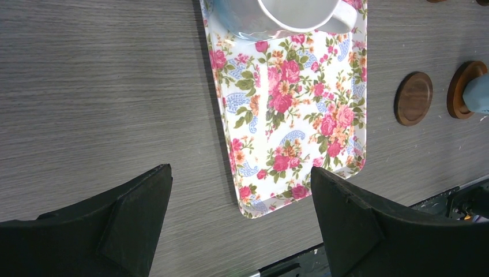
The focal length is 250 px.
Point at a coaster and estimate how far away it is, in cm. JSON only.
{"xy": [414, 92], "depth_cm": 40.8}
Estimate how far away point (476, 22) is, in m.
0.443
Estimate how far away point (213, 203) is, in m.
0.303
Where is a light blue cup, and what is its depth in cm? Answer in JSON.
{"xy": [476, 92], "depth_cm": 44.9}
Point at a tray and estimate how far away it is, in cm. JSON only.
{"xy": [290, 80], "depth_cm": 30.4}
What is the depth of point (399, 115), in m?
0.404
